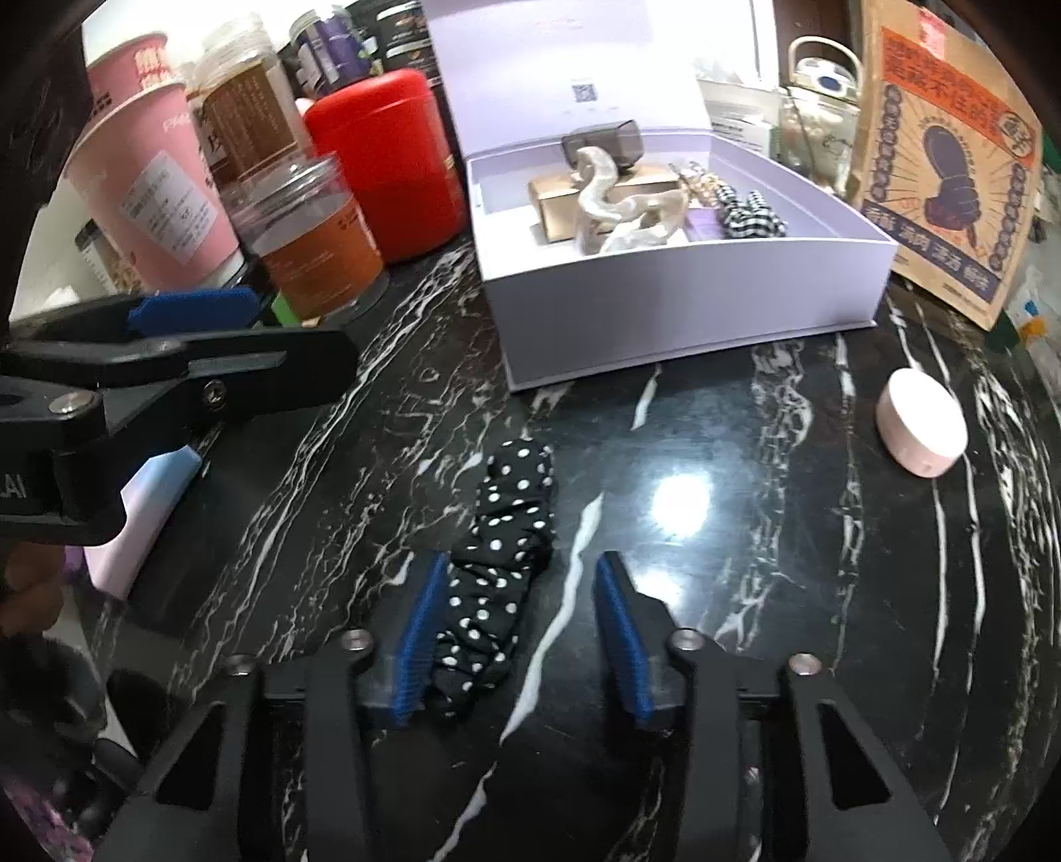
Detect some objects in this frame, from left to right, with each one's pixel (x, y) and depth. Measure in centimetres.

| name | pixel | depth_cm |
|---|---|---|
| clear jar with orange label | [311, 234] | 19.6 |
| red plastic jar | [386, 132] | 20.1 |
| black polka dot scrunchie | [508, 542] | 11.8 |
| black checkered scrunchie | [753, 217] | 17.4 |

